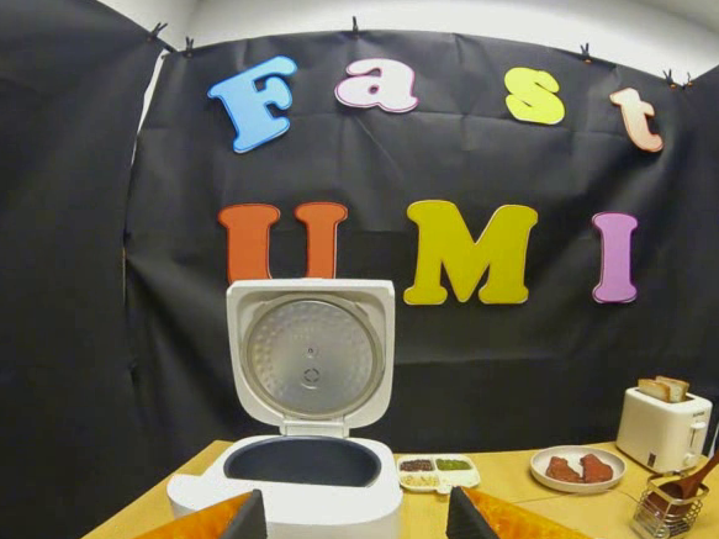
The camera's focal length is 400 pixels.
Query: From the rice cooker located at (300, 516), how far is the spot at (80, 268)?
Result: roughly 31.1 inches
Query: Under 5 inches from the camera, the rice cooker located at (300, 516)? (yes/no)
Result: no
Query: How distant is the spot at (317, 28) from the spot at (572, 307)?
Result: roughly 45.4 inches
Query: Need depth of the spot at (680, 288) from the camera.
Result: roughly 31.8 inches
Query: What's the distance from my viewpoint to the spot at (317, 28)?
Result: roughly 39.2 inches
